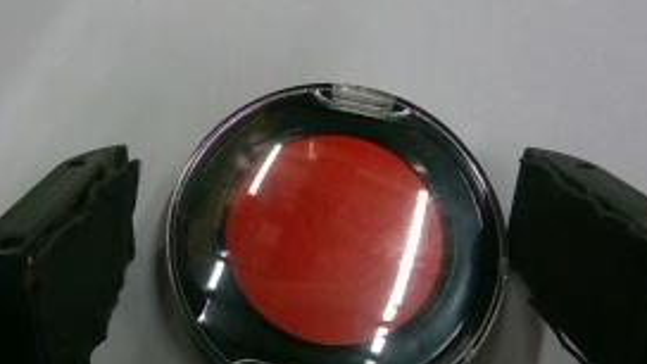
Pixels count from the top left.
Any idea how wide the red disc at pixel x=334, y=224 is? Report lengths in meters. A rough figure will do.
0.04 m
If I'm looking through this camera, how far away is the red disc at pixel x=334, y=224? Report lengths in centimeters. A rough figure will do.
9 cm
